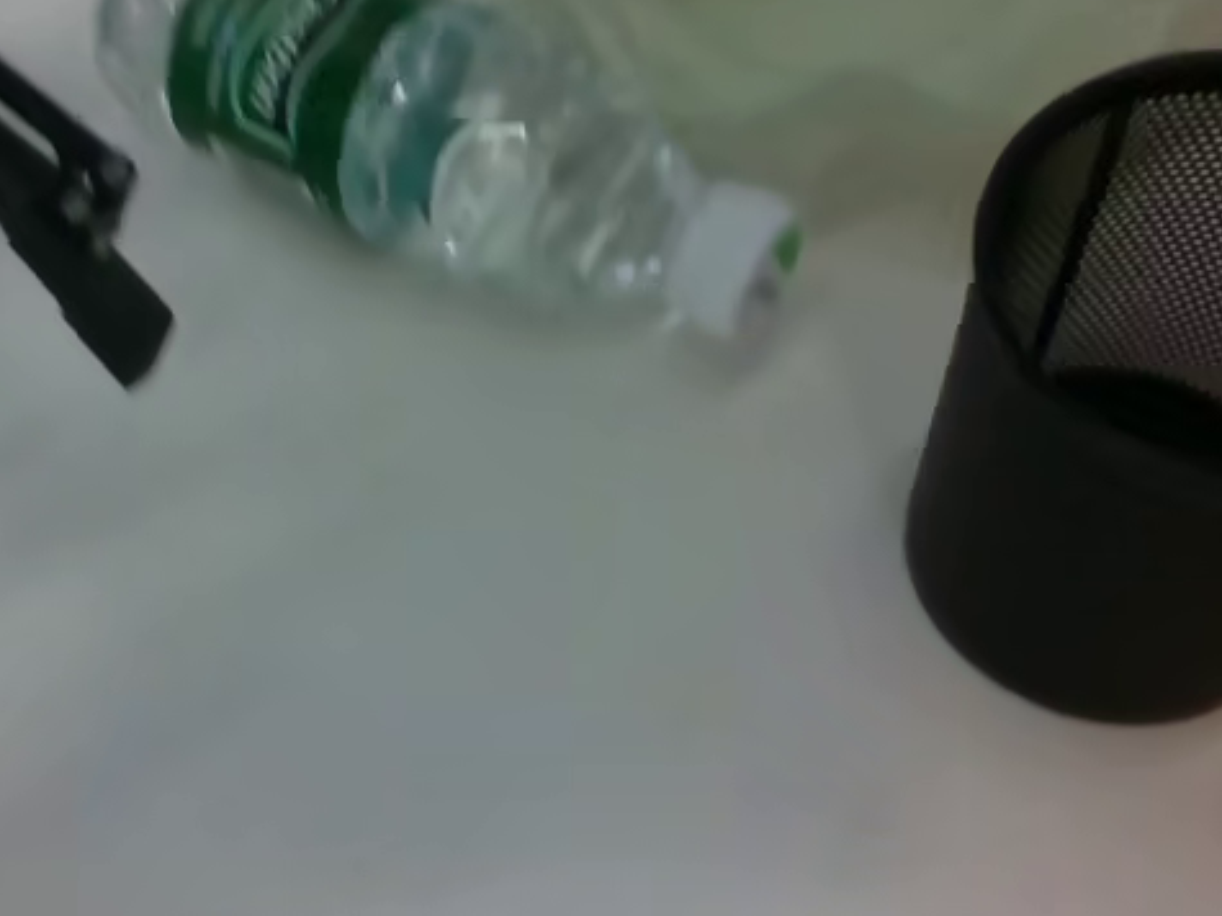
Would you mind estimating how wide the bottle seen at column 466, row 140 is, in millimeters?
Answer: around 59 millimeters
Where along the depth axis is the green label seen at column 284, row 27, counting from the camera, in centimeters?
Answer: around 35.9 centimeters
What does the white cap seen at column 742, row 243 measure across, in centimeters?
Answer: around 2.4 centimeters
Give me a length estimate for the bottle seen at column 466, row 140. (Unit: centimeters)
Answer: around 18.2 centimeters
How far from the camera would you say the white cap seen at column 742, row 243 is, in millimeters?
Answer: around 329 millimeters
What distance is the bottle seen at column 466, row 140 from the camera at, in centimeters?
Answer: around 34.8 centimeters
